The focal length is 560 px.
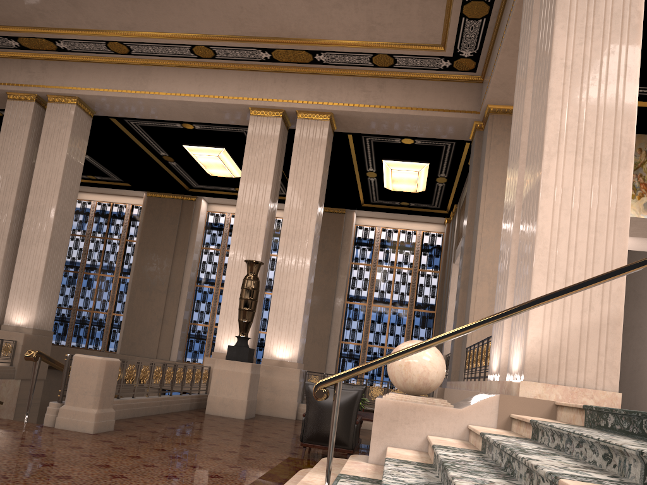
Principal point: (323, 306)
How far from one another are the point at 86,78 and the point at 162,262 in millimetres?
7439

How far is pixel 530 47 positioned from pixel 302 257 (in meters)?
6.39

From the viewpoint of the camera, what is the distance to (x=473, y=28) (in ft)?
31.9

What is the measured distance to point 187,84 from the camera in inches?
474

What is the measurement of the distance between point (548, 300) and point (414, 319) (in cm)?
1455

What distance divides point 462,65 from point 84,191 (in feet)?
48.4

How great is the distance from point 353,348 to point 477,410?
46.1 ft

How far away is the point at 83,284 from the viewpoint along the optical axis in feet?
65.2

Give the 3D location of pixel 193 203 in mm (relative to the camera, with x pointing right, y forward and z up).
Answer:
(-4454, 19095, 3525)

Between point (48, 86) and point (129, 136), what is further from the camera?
point (129, 136)

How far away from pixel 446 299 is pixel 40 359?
12.2 m

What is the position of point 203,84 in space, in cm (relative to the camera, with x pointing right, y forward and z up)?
(-258, 1199, 477)

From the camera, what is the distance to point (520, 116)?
5.85 m

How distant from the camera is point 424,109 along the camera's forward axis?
37.0ft

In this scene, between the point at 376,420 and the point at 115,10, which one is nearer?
the point at 376,420

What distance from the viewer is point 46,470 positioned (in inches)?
158

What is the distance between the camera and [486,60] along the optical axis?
10558mm

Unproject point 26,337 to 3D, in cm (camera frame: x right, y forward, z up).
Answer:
(-624, 1171, -66)

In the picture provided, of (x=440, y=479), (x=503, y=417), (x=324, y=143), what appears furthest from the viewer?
(x=324, y=143)

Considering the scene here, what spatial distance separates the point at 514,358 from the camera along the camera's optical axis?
15.6ft

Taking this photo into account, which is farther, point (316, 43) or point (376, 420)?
point (316, 43)

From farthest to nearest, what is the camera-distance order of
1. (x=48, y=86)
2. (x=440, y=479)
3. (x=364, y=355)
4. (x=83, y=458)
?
(x=364, y=355), (x=48, y=86), (x=83, y=458), (x=440, y=479)

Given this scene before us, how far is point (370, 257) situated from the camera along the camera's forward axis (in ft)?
61.3
